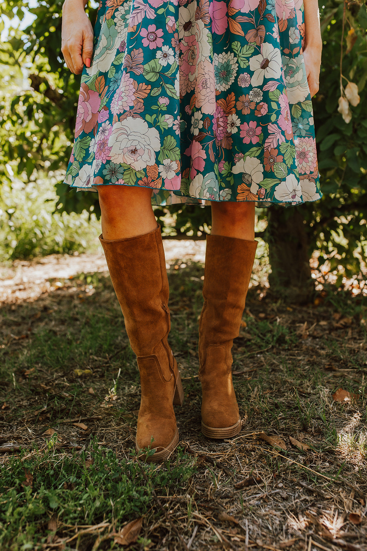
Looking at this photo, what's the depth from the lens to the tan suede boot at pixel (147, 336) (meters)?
Maybe 0.921 meters.
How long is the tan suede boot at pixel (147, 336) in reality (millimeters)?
Around 420 millimeters long.
